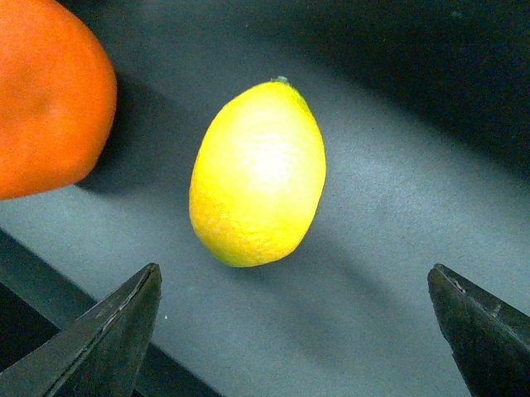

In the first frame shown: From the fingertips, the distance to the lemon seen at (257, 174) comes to 0.042 meters.
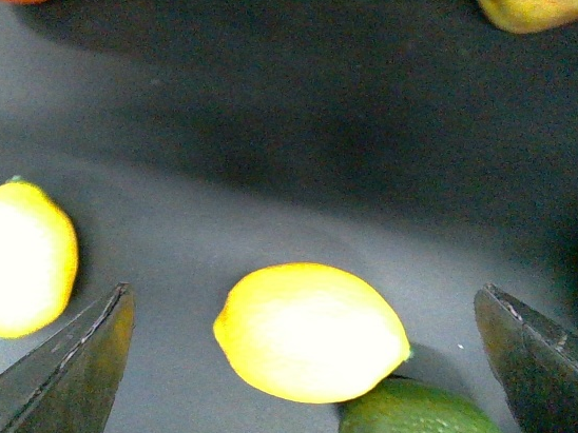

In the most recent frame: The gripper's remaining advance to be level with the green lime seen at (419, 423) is 0.040 meters.
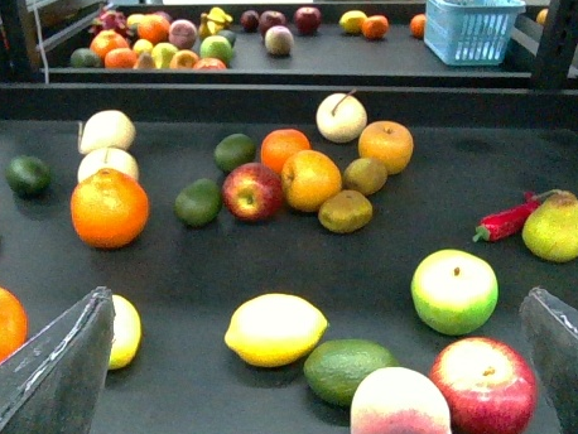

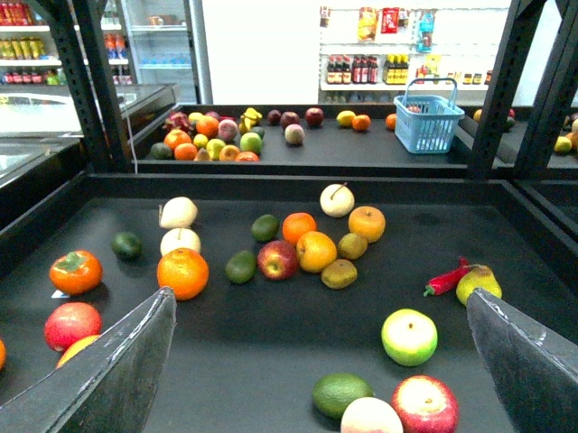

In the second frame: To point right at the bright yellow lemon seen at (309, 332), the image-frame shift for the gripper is down.
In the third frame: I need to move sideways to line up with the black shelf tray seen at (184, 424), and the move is 0.088 meters to the left.
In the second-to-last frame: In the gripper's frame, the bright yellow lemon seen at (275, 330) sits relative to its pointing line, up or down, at 0.287 meters down.
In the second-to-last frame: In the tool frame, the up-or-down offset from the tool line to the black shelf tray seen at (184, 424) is 0.337 meters down.
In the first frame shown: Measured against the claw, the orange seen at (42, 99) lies left.
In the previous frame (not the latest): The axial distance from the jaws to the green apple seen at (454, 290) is 0.314 meters.
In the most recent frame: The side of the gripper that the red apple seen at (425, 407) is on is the right.
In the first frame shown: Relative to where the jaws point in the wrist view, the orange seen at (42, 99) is 0.041 meters up.
